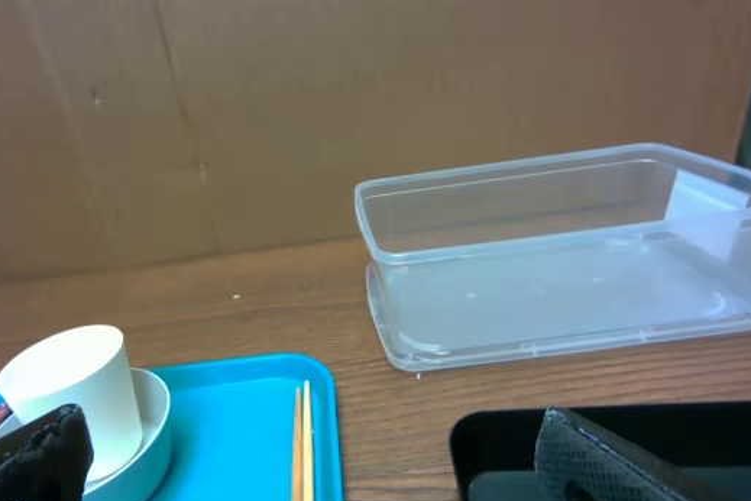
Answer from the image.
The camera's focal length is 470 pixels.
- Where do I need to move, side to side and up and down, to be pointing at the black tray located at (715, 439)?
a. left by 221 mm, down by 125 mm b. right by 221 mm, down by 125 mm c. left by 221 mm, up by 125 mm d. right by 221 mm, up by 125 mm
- b. right by 221 mm, down by 125 mm
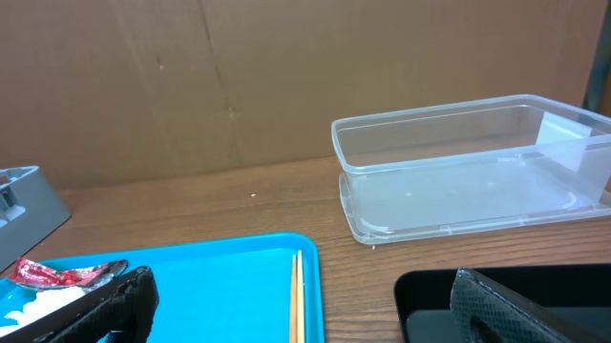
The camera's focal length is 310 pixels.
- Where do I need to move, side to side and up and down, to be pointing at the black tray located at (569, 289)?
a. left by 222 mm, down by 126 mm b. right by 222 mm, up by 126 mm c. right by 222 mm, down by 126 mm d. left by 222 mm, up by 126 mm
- c. right by 222 mm, down by 126 mm
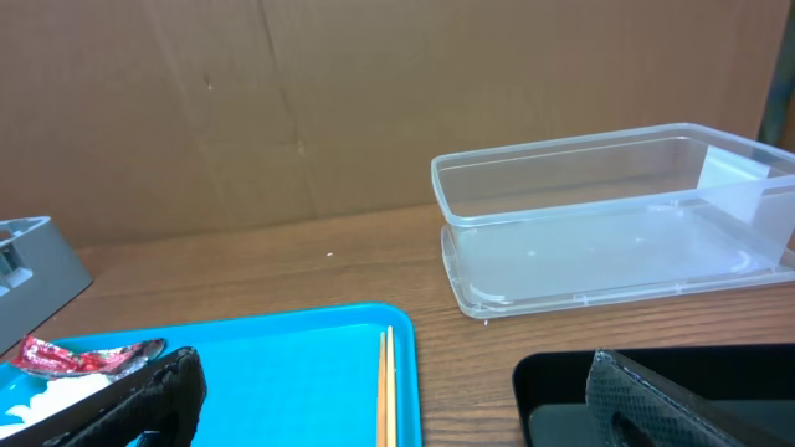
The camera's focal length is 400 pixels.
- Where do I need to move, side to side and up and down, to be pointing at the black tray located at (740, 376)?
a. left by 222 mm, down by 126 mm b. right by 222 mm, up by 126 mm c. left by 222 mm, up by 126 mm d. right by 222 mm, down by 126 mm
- d. right by 222 mm, down by 126 mm
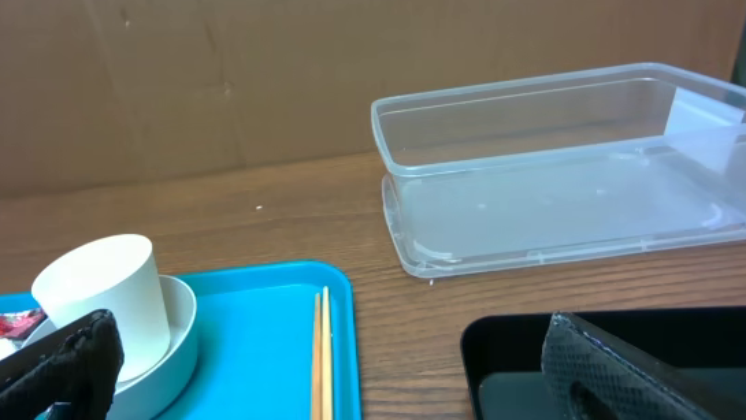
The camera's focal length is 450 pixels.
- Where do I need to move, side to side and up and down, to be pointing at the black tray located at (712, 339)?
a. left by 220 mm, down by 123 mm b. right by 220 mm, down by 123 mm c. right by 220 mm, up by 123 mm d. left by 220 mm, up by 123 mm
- b. right by 220 mm, down by 123 mm
